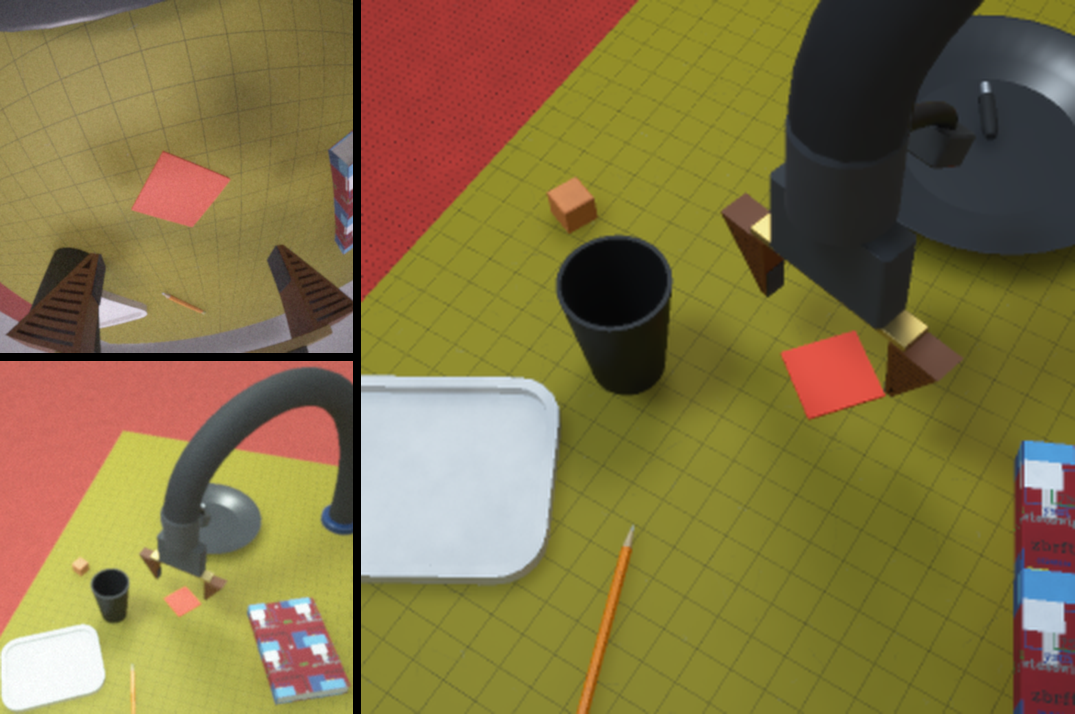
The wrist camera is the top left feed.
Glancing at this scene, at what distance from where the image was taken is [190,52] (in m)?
0.10

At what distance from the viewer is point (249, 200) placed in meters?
0.17

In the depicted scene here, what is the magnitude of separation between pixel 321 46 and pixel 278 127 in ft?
0.22

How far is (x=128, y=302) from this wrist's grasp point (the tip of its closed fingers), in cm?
20.7

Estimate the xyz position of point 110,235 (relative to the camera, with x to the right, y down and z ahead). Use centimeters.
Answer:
(-5.7, 5.2, 17.6)

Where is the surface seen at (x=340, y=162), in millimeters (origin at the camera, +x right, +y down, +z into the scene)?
(132, -11, 137)

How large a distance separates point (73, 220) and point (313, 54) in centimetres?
21.7

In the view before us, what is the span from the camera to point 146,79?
0.348 feet

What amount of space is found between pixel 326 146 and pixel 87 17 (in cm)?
18.5

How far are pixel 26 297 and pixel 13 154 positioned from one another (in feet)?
1.00

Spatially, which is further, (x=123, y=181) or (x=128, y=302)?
(x=128, y=302)

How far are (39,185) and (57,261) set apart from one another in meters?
0.08

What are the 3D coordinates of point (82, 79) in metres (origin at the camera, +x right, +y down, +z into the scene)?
(-0.050, -0.053, 0.100)

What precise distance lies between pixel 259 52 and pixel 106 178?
4.98 inches

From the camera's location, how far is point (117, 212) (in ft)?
0.53

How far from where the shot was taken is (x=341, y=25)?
90 millimetres

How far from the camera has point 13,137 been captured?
0.11m

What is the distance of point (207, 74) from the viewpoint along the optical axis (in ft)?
0.36

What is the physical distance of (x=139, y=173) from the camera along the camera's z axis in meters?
0.14

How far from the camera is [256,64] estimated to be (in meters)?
0.11

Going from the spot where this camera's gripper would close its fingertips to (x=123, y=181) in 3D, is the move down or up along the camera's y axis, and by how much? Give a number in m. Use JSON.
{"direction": "up", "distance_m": 0.044}
